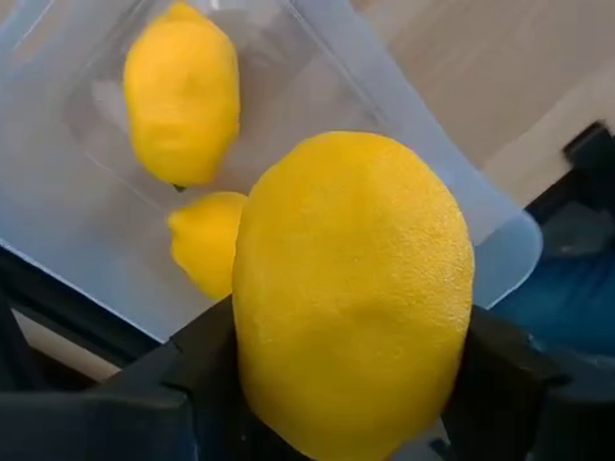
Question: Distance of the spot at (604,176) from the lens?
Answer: Around 26.7 centimeters.

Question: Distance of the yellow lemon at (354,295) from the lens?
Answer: Around 7.2 centimeters.

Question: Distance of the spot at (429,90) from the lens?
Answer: Around 22.0 centimeters.

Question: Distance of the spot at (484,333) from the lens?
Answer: Around 7.6 centimeters.

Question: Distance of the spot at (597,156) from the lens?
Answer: Around 25.8 centimeters.

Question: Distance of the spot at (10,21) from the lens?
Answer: Around 16.9 centimeters.

